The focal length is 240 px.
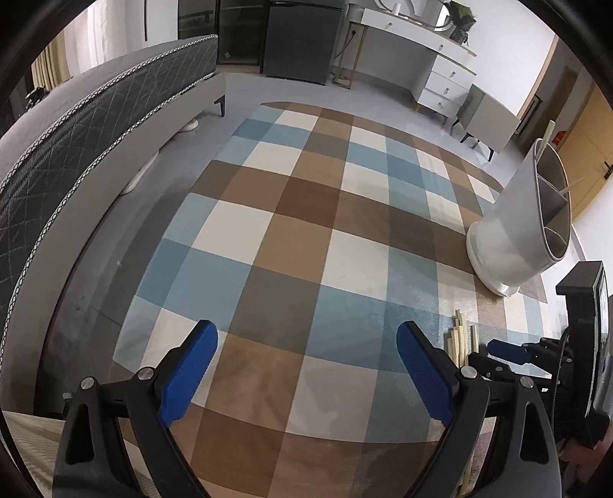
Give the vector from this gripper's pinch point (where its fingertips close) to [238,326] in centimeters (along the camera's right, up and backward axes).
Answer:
(-5.3, -1.7, -4.9)

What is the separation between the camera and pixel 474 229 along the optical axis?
24.9cm

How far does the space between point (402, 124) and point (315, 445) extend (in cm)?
161.1

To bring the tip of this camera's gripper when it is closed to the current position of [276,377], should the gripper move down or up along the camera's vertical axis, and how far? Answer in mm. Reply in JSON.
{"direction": "down", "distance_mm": 53}

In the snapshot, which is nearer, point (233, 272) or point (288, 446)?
point (288, 446)

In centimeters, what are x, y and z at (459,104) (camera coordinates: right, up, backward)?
(118.9, 121.3, -122.0)

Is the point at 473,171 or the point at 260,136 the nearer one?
the point at 260,136

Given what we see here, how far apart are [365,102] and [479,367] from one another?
1667 millimetres

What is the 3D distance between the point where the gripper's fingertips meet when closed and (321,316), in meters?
0.066

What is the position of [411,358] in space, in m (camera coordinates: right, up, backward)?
(0.047, -0.043, -0.090)

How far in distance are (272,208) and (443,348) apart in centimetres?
22.6

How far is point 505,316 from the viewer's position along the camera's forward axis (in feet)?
0.727

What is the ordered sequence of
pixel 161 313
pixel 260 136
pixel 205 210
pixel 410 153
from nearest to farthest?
1. pixel 161 313
2. pixel 205 210
3. pixel 260 136
4. pixel 410 153

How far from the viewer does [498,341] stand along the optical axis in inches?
7.09

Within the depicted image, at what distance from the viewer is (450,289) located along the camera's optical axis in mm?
228

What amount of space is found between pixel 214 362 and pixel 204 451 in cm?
7.6

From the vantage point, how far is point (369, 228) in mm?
250

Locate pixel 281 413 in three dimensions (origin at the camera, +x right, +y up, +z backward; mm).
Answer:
(-18, -113, -150)

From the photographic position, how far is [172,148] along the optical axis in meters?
0.796

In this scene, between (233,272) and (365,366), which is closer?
(365,366)

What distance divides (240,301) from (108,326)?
0.541 m

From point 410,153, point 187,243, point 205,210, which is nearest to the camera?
point 187,243

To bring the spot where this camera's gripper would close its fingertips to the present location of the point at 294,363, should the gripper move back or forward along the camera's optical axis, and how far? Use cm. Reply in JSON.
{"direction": "forward", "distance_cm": 4.1}

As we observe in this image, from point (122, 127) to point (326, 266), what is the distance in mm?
676

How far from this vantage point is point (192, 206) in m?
0.230

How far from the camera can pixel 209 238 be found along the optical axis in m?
0.214

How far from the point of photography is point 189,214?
0.735ft
